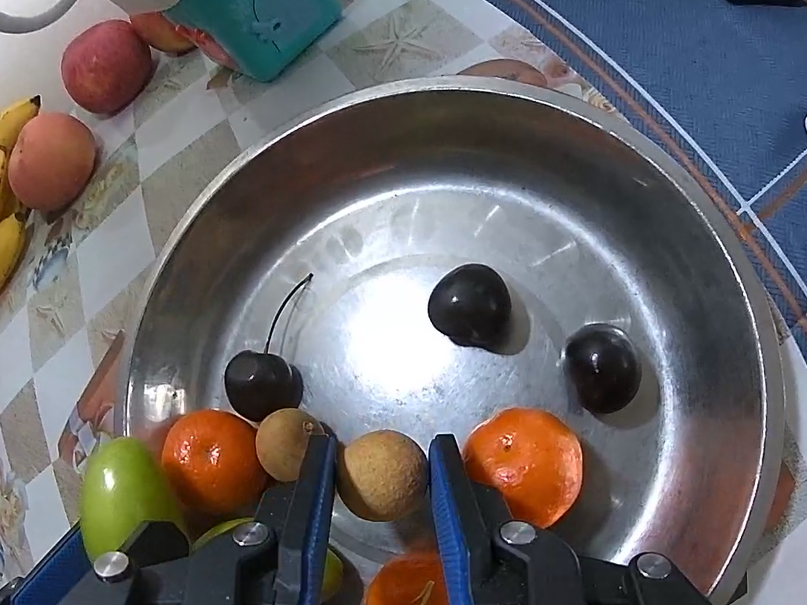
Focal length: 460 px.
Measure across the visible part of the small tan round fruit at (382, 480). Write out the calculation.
Actual span ≈ 2.4 cm
Opposite edges: (382, 430), (382, 520)
Span in the image = 520 - 430 = 90 px
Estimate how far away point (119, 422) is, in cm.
16.3
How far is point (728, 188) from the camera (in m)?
0.134
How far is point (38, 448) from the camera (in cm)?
22.6
